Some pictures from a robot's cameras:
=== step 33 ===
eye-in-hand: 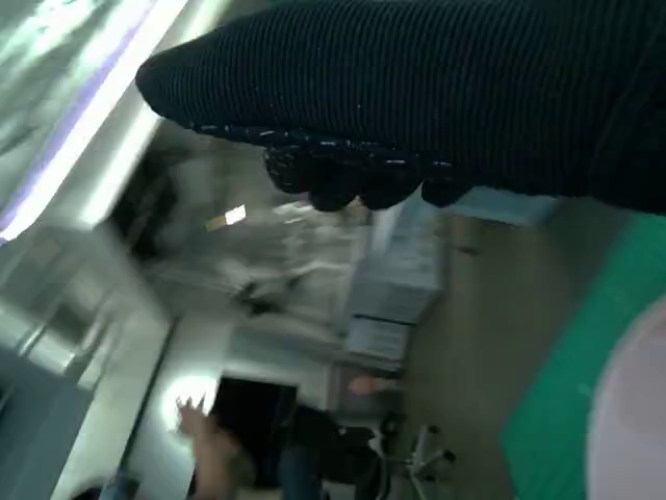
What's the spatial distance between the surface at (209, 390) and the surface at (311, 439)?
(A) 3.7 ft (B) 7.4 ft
B
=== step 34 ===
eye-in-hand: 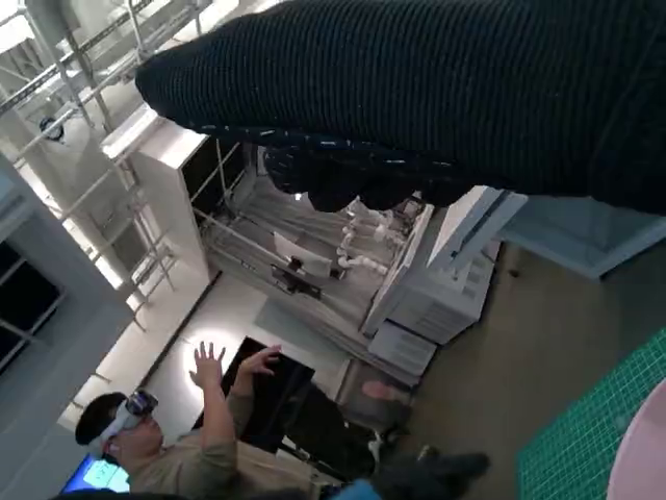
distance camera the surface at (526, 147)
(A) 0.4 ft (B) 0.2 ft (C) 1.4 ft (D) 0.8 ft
B
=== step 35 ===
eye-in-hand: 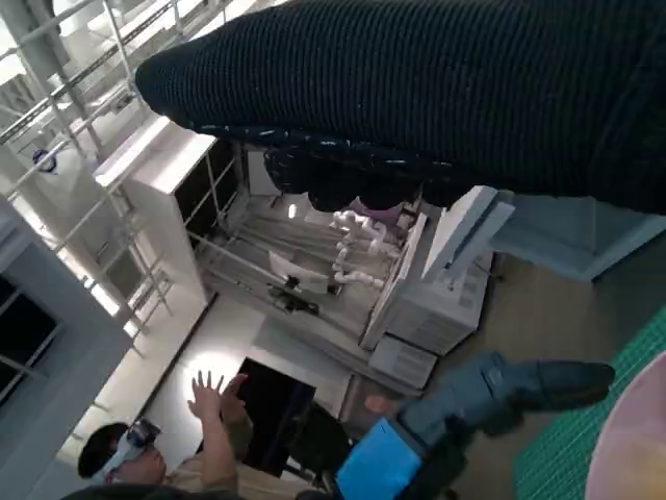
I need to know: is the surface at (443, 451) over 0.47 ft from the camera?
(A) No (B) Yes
B
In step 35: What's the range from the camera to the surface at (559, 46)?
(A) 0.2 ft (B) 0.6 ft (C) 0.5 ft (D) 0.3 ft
A
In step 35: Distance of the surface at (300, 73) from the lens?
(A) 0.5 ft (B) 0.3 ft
B
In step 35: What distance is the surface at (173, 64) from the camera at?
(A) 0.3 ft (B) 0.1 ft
A
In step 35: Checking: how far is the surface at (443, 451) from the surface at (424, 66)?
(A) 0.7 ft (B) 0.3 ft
A
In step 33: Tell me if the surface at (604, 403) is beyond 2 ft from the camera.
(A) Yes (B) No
B
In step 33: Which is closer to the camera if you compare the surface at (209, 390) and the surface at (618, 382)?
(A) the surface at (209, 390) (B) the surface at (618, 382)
B
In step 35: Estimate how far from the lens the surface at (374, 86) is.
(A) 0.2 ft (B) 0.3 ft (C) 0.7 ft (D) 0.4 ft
B
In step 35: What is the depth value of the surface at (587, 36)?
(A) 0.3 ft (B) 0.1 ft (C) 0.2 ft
C
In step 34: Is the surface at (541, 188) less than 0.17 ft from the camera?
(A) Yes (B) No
B
